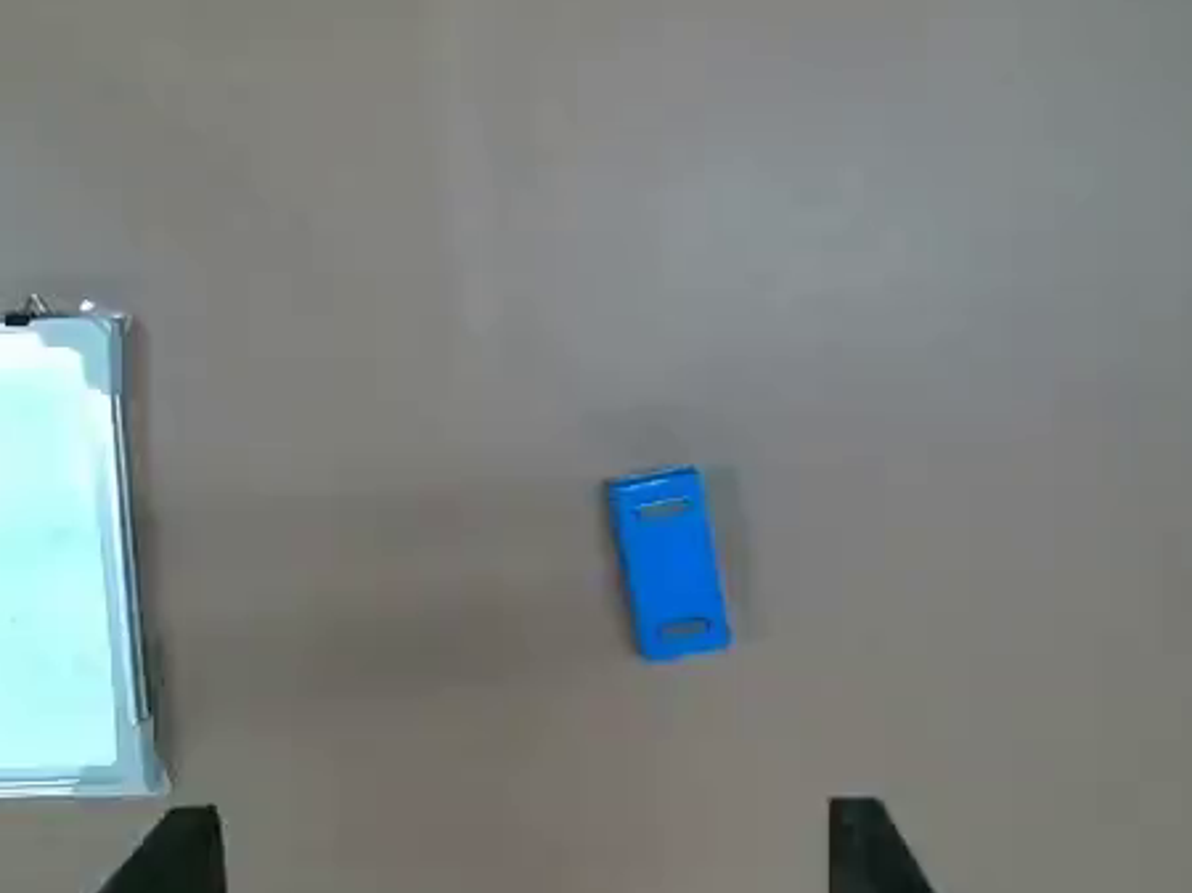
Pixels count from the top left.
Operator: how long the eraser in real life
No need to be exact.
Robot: 11 centimeters.
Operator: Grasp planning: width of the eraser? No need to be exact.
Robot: 6 centimeters.
